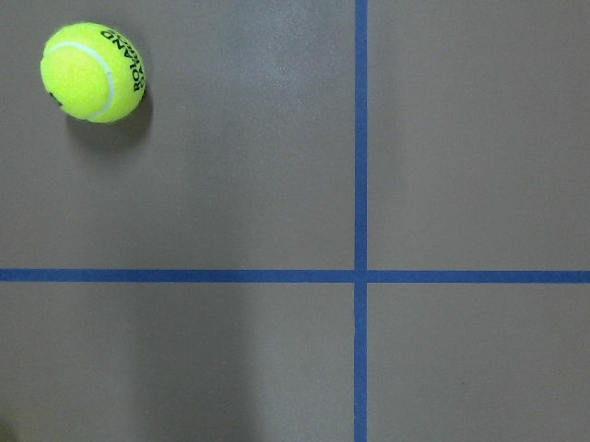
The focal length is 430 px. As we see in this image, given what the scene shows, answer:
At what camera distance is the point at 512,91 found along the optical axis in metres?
0.353

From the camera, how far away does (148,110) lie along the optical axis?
34.1cm

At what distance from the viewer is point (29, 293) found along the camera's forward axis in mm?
333

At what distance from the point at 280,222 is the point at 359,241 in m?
0.066

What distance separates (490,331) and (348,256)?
130 mm

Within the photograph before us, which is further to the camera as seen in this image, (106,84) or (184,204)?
(184,204)

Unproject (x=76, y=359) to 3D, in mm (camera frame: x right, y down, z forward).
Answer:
(-171, 110, 331)

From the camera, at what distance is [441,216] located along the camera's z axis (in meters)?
0.346

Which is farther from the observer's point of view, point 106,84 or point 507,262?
point 507,262

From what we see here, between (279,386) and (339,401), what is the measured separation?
0.049 metres

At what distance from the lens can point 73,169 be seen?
1.110 ft

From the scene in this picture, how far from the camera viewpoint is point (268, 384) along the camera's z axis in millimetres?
335

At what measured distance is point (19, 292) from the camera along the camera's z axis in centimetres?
33.2

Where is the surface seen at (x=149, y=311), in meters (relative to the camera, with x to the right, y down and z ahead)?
(-0.115, 0.073, 0.335)

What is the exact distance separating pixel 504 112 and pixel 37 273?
399 millimetres

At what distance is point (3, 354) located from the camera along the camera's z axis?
1.081 ft

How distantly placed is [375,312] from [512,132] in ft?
0.613

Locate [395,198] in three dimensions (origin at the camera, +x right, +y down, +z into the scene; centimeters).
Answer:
(8.1, -1.7, 34.5)

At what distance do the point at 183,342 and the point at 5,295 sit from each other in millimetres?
145

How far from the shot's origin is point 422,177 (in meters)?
0.347
